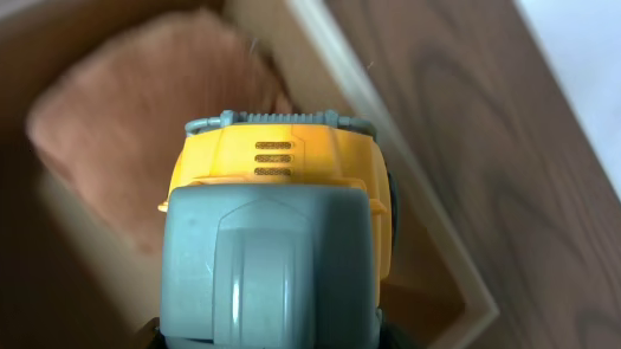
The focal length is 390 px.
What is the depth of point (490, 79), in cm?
29.4
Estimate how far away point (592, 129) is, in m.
0.299
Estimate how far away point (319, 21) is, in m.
0.146
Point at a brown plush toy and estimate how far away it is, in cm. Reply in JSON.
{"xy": [179, 71], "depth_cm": 14.2}
